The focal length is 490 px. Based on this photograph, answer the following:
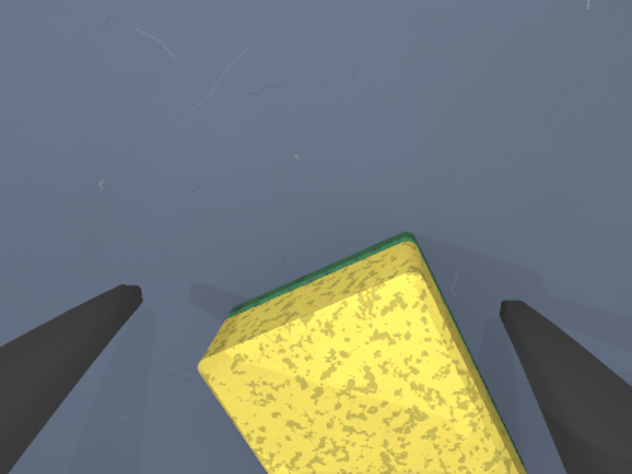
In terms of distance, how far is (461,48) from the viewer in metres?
0.11

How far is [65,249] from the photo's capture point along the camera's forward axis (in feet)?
0.46

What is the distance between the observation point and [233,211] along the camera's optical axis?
0.13 m

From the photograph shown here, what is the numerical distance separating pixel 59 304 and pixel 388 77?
0.11m

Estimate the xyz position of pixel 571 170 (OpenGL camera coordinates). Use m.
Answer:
(0.063, 0.016, -0.114)

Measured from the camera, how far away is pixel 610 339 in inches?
5.02

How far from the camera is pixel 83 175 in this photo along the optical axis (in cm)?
13.1

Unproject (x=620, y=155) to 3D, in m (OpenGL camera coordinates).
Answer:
(0.074, 0.020, -0.111)

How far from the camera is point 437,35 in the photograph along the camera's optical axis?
10.8 cm

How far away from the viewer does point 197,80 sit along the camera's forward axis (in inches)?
4.68

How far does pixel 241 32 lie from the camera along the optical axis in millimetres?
114
